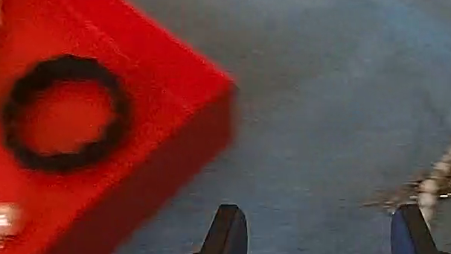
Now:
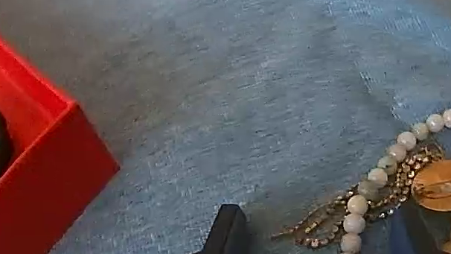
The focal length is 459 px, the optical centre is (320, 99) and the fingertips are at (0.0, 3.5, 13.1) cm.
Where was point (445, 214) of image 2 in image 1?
out of view
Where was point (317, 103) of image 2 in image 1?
[393, 107]
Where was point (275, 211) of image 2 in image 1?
[365, 187]
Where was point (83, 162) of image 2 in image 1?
[211, 133]
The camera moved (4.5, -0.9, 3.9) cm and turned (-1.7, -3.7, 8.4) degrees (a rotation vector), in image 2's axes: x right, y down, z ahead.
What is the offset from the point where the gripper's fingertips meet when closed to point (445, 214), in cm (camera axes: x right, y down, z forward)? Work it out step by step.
Match in image 1: out of view, so can't triangulate
Depth ~ 12.6 cm
Right of the camera ~ 3.6 cm
Down from the camera ~ 3.3 cm
Offset = (right, down, depth) - fingertips = (3.6, 3.3, 12.6) - (0.0, 3.5, 13.1) = (3.6, -0.2, -0.5) cm
Would the fingertips close on that exact spot? maybe
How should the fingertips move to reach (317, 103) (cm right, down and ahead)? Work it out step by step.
Match in image 1: (393, 107)
Lens distortion: small
With the camera's turn undone = (393, 107) rotated by (1.7, 3.7, -8.4) degrees = (423, 80)
Disparity in x = 423 - 317 = 106 px
Pixels from centre = 423 - 320 = 103 px
Depth = (focal length * move right - pixels from centre * move ahead) / disparity = (459 * 4.5 - 103 * 3.9) / 106 = (2065.5 - 401.7) / 106 = 1663.8 / 106 = 15.7 cm
Right of the camera = (x - centre x) * depth / focal length = (317 - 320) * 15.7 / 459 = -0.1 cm
Down from the camera = (y - centre y) * depth / focal length = (103 - 99) * 15.7 / 459 = 0.1 cm
Offset = (right, down, depth) - fingertips = (-0.1, 0.1, 15.7) - (0.0, 3.5, 13.1) = (-0.1, -3.4, 2.6) cm
Would the fingertips close on that exact spot? no
